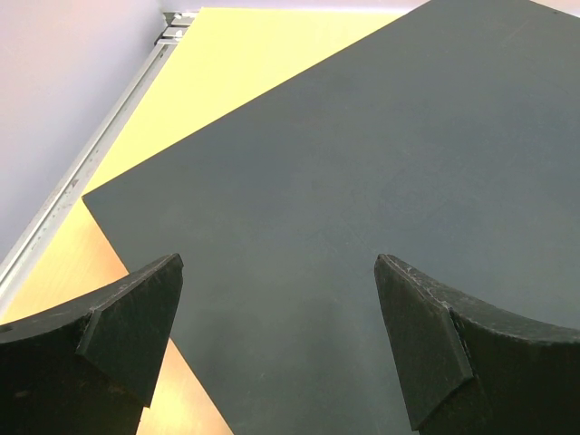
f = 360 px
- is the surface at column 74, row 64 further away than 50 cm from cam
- nope
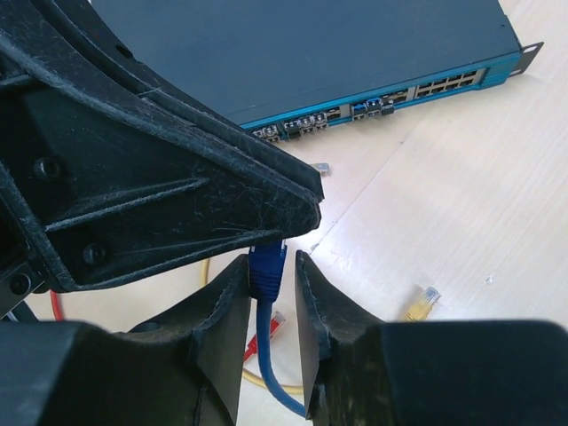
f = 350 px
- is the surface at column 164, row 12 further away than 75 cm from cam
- nope
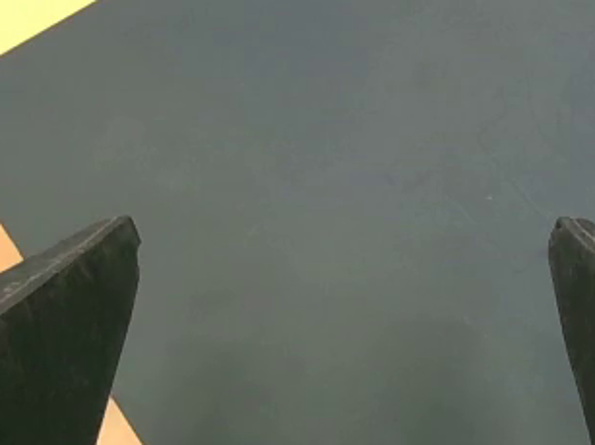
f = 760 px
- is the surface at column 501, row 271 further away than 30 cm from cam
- nope
